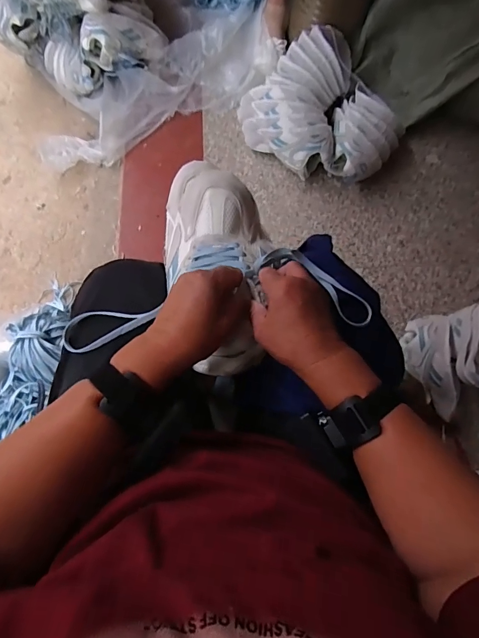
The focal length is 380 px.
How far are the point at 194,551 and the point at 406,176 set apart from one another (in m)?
1.059

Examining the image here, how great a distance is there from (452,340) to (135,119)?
95.5 cm

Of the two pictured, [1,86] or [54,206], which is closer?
[54,206]

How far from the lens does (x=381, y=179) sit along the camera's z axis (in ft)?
3.357

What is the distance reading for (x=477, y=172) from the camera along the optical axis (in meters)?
1.047

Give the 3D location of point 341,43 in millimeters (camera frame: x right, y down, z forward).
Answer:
(283, -762, 1061)

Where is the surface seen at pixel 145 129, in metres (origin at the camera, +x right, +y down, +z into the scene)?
(-0.256, -0.517, 1.045)

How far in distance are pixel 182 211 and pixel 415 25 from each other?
3.262ft

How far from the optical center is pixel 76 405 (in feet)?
0.977

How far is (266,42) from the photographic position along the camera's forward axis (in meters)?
1.091

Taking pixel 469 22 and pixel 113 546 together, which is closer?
pixel 113 546

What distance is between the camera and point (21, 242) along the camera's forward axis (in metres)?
1.011

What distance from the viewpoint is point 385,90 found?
108.7 centimetres

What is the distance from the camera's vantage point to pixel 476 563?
0.249 meters

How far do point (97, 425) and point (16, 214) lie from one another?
0.959 m

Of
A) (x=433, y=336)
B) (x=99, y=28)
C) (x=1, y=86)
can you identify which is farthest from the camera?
(x=1, y=86)

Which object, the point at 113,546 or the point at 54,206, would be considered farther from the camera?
the point at 54,206

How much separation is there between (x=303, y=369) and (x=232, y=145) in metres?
0.878

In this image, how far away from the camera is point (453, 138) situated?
107.3 centimetres

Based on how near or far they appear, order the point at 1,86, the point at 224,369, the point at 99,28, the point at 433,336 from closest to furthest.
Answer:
the point at 224,369
the point at 433,336
the point at 99,28
the point at 1,86

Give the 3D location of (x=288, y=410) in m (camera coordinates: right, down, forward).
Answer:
(0.054, 0.101, 0.421)

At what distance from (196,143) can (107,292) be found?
0.733m

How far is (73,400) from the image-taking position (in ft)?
0.994
